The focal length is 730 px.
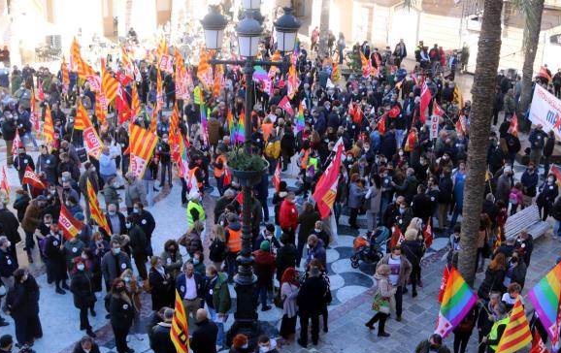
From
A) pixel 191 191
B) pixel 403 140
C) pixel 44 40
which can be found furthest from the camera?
pixel 44 40

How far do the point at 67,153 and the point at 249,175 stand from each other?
6.70 m

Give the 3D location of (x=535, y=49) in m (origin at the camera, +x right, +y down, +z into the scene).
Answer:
(8.14, -4.05, 23.54)

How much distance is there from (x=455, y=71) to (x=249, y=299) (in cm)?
2576

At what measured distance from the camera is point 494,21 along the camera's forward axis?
40.7ft

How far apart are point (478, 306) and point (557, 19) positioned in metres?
23.8

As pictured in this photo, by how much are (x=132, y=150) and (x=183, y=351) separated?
7.15 metres

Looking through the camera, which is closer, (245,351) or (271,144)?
(245,351)

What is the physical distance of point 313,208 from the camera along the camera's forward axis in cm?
1425

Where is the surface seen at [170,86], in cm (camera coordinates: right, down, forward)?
(-406, -331, 2682)

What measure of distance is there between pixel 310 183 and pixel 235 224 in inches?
179

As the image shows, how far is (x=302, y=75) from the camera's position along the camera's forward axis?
28.1 meters

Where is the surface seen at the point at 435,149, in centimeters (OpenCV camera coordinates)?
(402, -69, 1901)

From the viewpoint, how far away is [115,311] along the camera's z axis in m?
10.9

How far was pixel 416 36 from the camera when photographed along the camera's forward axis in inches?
1558

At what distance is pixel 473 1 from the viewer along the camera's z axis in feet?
119

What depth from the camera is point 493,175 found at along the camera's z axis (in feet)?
60.8

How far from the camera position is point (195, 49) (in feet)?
122

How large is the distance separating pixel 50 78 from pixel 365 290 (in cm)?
1635

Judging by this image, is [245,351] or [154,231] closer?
[245,351]

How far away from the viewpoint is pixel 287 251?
12.7 m

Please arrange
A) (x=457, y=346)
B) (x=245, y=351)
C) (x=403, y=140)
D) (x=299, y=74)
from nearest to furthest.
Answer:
(x=245, y=351) → (x=457, y=346) → (x=403, y=140) → (x=299, y=74)

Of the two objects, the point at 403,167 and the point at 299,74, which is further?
the point at 299,74
